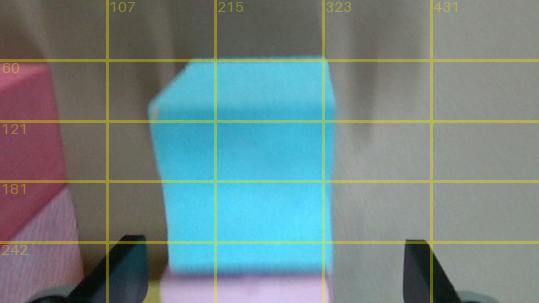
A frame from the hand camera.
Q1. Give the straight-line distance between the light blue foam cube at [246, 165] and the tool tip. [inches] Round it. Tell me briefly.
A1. Looks like 2 inches.

